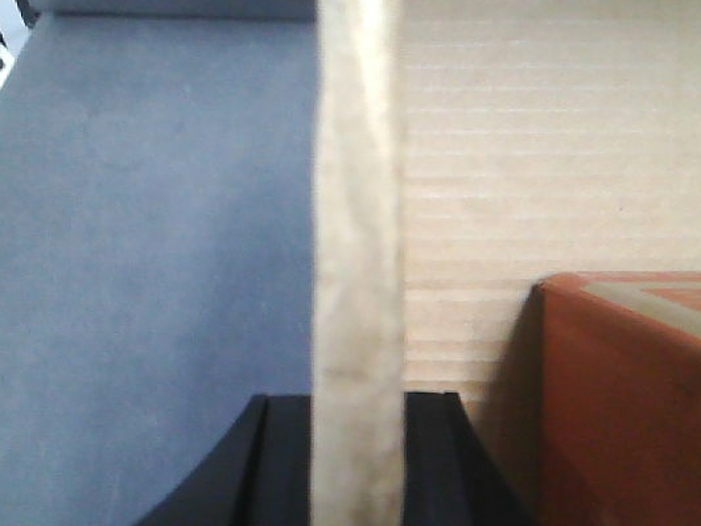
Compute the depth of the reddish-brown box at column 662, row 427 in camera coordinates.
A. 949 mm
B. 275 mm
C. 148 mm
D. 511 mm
C
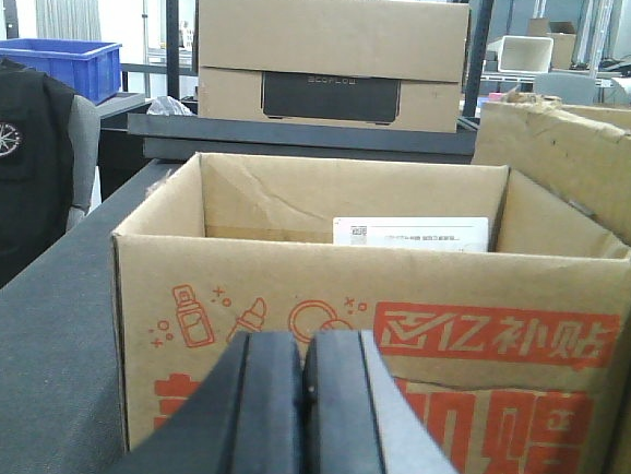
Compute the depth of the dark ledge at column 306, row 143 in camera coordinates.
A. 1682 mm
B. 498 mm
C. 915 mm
C
